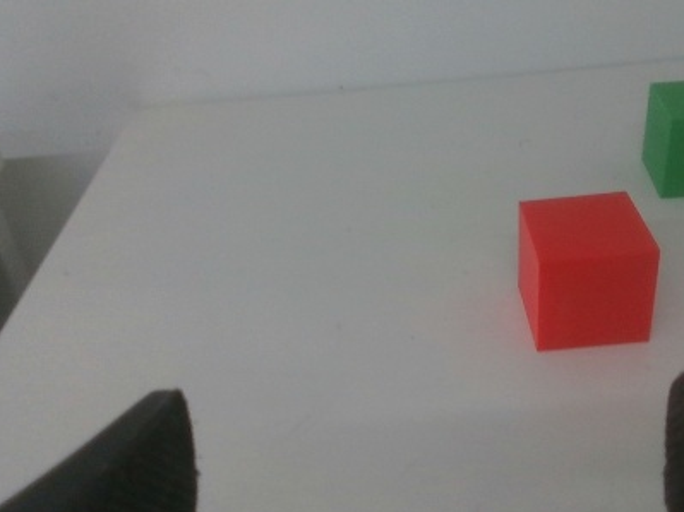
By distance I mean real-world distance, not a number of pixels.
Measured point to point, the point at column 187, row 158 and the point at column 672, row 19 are 38.6 cm apart.
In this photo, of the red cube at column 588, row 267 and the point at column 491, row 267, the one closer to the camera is the red cube at column 588, row 267.
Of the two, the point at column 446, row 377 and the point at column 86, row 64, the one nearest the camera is the point at column 446, row 377.
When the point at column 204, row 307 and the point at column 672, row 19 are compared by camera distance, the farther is the point at column 672, row 19.
